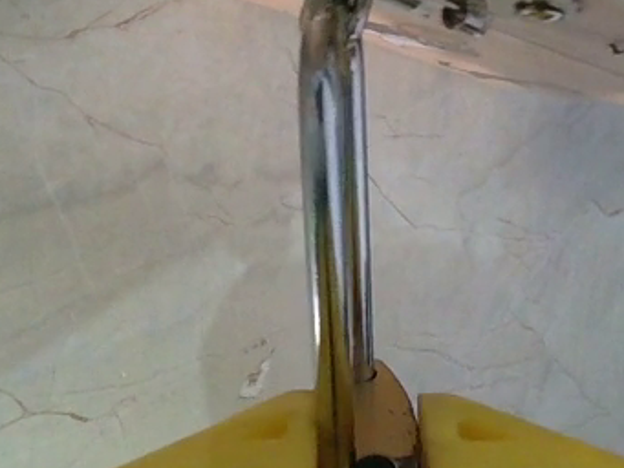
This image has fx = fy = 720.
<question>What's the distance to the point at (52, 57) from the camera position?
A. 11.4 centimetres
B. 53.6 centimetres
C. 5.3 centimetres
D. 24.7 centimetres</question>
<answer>A</answer>
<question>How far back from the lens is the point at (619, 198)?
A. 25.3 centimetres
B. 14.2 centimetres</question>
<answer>A</answer>
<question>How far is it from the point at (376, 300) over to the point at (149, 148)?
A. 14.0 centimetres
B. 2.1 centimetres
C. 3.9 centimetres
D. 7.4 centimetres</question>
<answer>D</answer>
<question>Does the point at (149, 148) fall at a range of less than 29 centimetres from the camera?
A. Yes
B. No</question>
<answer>A</answer>
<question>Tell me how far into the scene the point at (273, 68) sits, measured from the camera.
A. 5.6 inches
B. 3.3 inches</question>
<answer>A</answer>
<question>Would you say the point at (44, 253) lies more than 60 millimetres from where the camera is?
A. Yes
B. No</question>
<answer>A</answer>
